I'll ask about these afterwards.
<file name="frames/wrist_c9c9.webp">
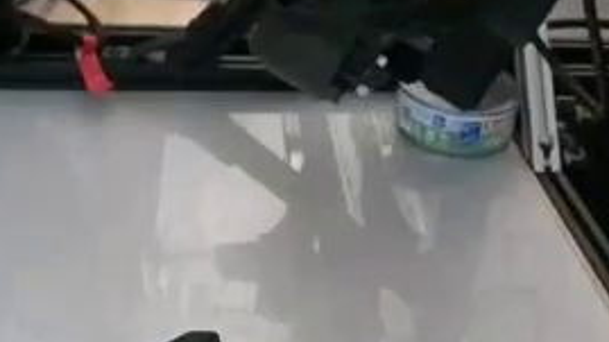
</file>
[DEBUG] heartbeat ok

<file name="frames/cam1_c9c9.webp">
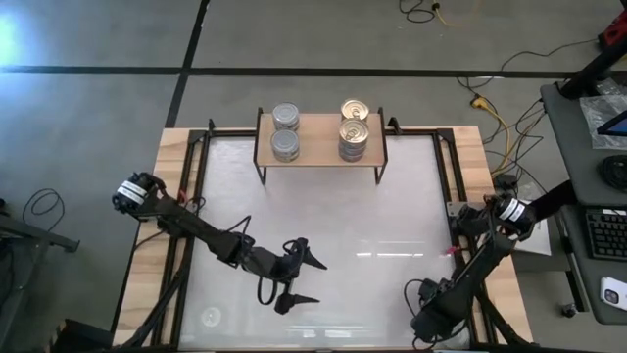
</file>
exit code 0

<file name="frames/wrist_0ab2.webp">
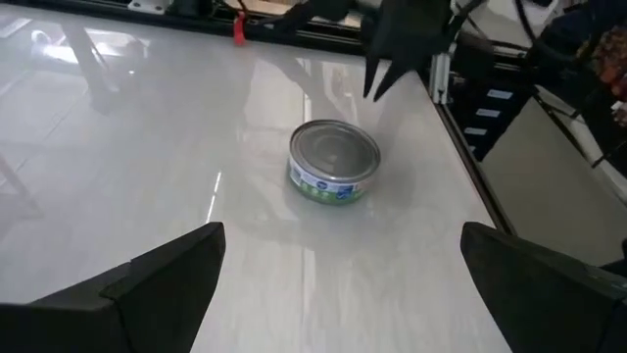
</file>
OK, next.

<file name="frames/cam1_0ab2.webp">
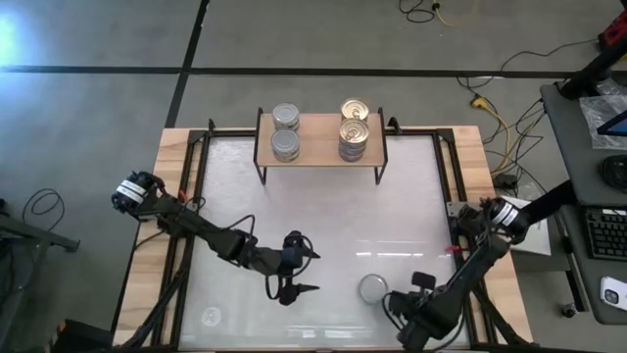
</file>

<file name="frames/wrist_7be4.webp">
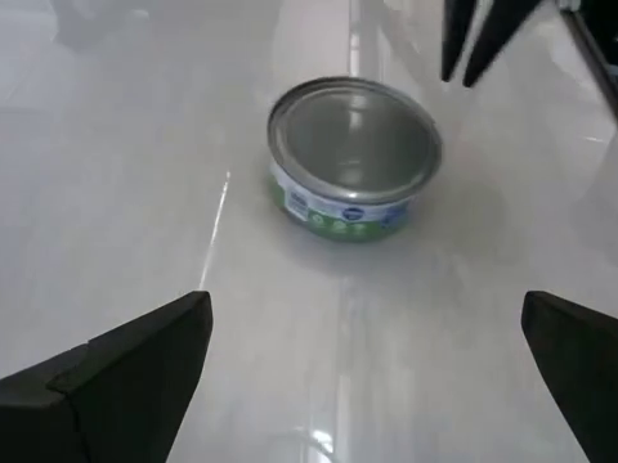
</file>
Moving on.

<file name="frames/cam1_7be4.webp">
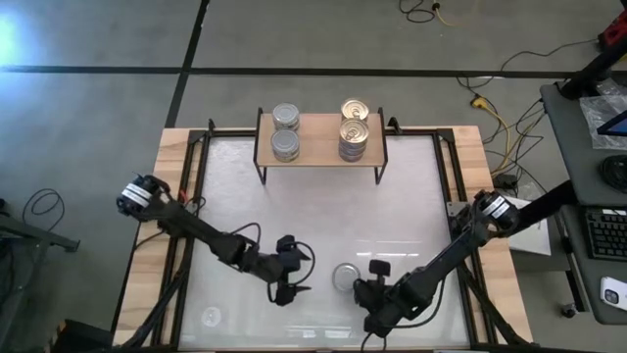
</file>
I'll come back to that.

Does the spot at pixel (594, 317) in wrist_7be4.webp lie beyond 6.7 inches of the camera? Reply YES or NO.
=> NO
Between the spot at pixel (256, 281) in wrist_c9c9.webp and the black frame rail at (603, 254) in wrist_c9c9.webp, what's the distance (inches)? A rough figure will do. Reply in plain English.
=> About 8 inches apart.
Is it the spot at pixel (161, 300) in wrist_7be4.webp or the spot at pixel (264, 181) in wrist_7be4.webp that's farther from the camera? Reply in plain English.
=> The spot at pixel (264, 181) in wrist_7be4.webp is the farther one.
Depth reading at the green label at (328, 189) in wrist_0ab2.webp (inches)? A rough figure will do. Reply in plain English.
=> It's about 11 inches away.
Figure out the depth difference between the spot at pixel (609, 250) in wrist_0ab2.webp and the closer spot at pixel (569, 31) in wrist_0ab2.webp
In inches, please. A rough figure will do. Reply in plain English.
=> Just about 37 inches.
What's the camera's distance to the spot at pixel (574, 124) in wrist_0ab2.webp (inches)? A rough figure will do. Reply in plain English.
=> Maybe 86 inches.
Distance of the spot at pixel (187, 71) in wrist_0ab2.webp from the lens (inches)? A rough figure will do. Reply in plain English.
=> Somewhere near 16 inches.
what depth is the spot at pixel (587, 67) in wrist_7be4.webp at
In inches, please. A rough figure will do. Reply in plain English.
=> Roughly 13 inches from the viewpoint.
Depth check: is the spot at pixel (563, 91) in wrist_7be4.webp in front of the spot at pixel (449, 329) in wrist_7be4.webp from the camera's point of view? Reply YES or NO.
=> NO
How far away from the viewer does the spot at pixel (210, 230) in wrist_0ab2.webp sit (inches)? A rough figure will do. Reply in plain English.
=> Roughly 4 inches.
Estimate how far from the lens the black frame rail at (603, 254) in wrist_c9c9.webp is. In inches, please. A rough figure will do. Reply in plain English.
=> That's 16 inches.
